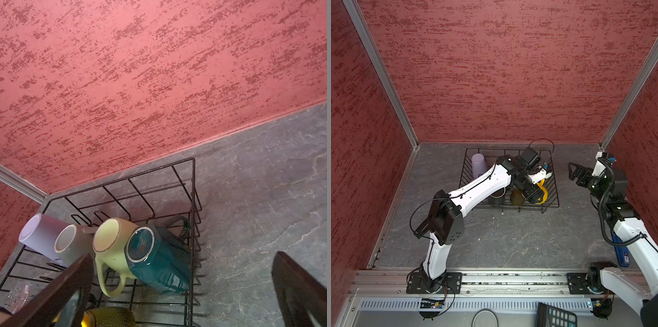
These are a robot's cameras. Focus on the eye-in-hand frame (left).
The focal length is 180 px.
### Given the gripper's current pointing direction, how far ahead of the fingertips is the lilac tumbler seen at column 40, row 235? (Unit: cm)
21.6 centimeters.

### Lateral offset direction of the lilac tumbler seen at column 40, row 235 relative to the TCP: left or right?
Left.

